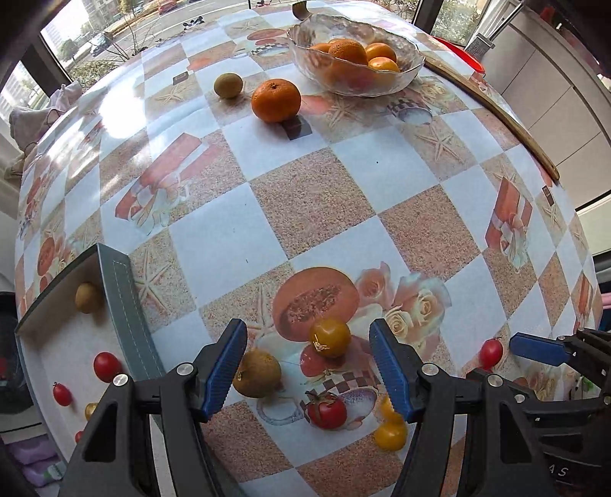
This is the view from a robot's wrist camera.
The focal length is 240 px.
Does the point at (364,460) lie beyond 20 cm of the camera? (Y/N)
N
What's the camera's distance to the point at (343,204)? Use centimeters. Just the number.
15.1
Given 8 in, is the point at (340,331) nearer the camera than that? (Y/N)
Y
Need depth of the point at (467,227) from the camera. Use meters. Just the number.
0.151
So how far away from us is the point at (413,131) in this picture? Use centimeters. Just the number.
16.8
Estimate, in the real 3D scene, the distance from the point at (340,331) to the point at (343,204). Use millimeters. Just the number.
81
